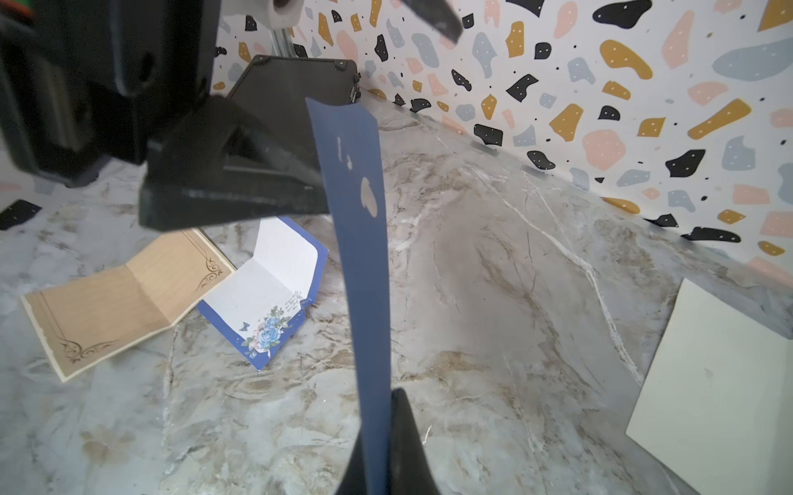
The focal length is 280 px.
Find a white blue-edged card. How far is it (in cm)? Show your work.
Pixel: (254, 308)
Opposite edges: (229, 341), (310, 234)
Size in pixels = sqrt((310 - 229)**2 + (341 - 234)**2) = 134 px
Physical size ~ 14.8 cm
Distance = focal length * physical size / size in pixels = 280 * 14.8 / 134 = 30.9 cm
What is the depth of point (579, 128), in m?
0.412
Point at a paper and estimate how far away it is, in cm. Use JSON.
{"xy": [711, 420], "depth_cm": 28.3}
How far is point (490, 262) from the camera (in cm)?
37.9
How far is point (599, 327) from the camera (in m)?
0.332
